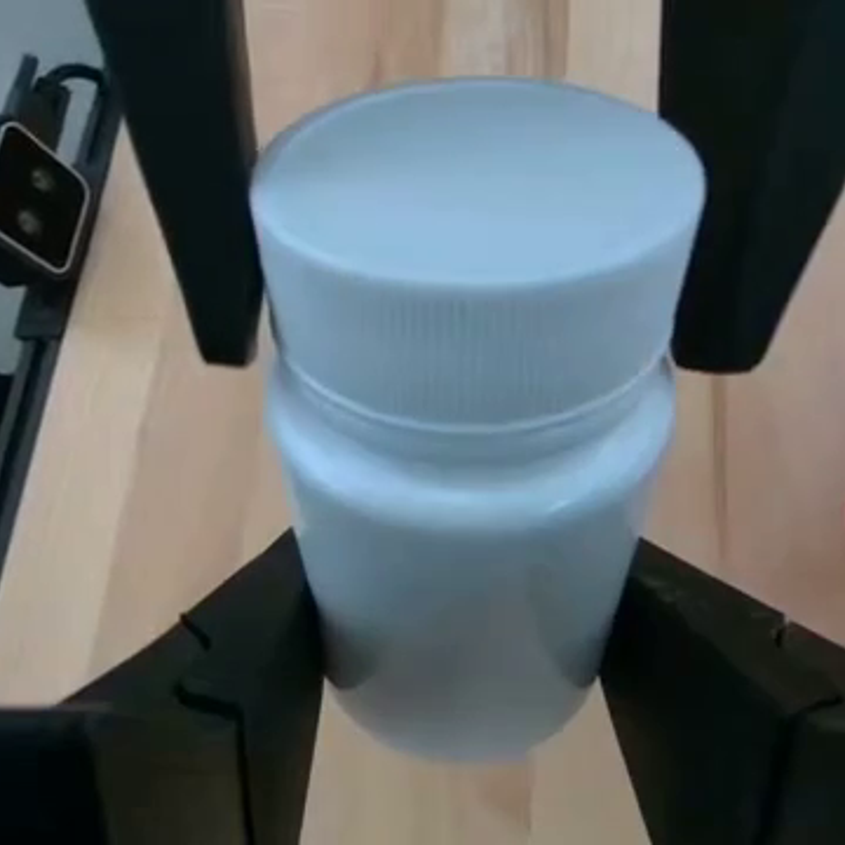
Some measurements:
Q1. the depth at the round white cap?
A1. About 5.5 centimetres.

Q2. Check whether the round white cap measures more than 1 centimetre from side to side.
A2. Yes.

